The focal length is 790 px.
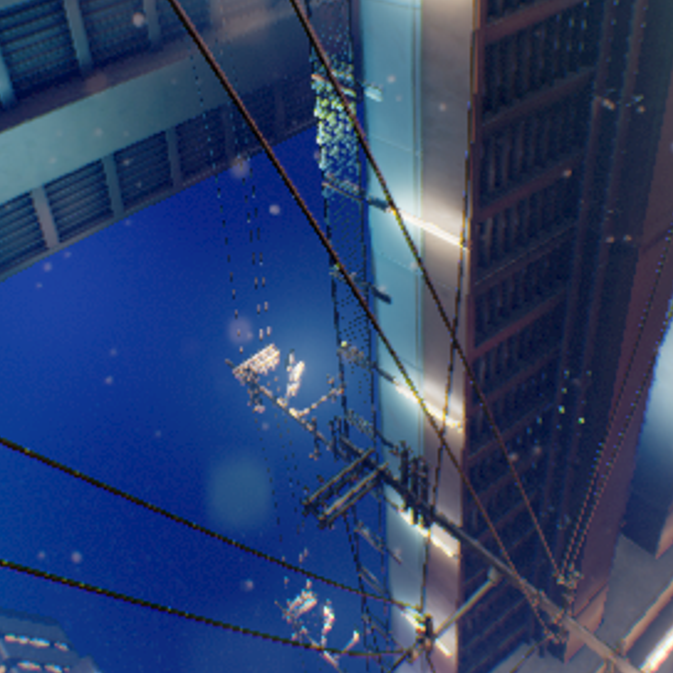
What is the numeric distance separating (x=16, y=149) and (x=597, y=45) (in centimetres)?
1601

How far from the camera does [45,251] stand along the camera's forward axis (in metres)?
26.1

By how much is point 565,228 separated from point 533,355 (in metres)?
3.61

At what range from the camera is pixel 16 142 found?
2180cm

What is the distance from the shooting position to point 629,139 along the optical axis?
611 inches

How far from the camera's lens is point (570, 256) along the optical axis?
1773 centimetres

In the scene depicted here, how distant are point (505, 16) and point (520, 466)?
12.4 m

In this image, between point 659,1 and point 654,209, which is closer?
point 659,1

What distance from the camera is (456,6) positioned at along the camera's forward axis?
12.3m

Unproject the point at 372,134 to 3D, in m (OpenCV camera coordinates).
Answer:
(0.64, -4.05, 15.33)

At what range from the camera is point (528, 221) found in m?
16.9

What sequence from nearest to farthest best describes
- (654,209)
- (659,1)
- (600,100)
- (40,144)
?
(659,1) → (600,100) → (654,209) → (40,144)

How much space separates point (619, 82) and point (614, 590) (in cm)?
2021

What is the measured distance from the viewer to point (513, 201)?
1543cm

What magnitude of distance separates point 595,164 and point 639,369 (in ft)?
20.4

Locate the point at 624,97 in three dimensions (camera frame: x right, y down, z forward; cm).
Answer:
(514, -445, 1466)

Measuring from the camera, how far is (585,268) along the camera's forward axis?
18110mm

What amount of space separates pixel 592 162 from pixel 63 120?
15.1 m

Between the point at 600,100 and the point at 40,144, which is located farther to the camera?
the point at 40,144

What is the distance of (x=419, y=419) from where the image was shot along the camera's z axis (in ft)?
64.8

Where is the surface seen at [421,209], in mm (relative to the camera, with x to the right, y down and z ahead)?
(1580, -2600, 15530)

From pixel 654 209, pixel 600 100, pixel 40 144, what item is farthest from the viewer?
pixel 40 144
